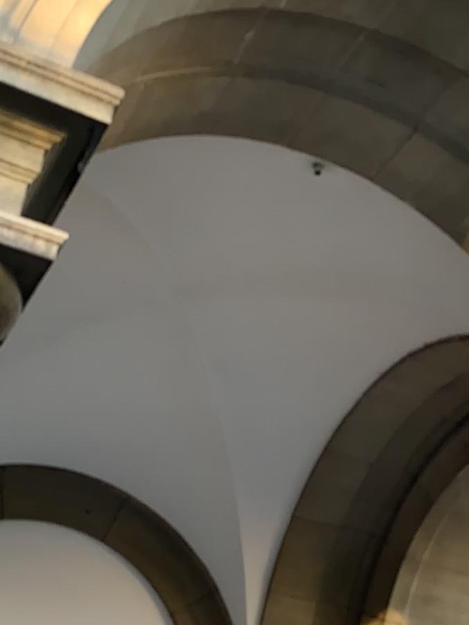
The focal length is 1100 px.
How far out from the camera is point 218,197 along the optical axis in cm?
482

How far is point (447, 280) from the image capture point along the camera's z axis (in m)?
4.83

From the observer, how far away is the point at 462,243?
15.1ft

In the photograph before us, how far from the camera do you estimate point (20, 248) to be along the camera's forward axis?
2206 mm

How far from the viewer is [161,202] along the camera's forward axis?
16.1 feet

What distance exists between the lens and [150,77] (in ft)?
11.9

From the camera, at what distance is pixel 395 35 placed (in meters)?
3.90
